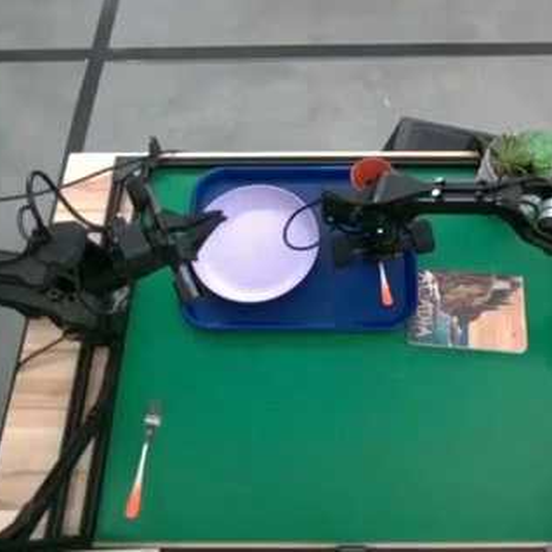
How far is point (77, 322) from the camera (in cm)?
89.7
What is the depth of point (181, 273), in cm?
74.2
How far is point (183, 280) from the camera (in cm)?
71.3
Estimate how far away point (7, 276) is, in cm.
74.7
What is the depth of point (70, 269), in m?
0.683
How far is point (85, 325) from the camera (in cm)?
90.0
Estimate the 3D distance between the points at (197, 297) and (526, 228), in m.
0.453
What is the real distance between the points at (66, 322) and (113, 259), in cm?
23.4
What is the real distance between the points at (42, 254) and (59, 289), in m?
0.073
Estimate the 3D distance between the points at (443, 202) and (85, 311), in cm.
60.2
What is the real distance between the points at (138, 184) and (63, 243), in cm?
12.3
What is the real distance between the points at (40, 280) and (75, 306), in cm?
17.0
